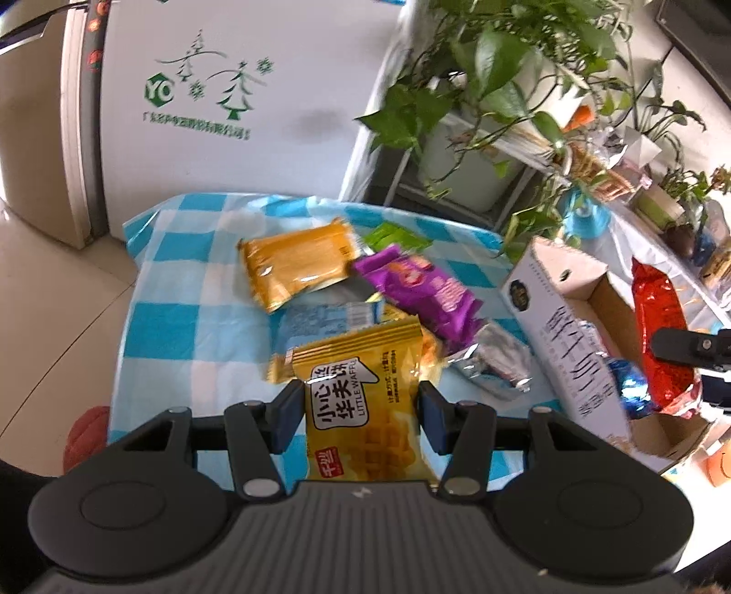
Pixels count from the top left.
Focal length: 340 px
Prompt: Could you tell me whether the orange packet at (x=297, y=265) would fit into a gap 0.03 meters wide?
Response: no

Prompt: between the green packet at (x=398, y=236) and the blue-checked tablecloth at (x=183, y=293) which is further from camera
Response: the green packet

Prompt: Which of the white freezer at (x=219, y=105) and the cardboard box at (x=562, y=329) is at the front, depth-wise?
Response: the cardboard box

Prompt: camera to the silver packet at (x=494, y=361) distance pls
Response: 26.7 centimeters

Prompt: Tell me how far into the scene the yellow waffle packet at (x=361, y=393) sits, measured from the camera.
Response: 12.6 centimeters

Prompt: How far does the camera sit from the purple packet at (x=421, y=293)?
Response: 28.1 centimeters

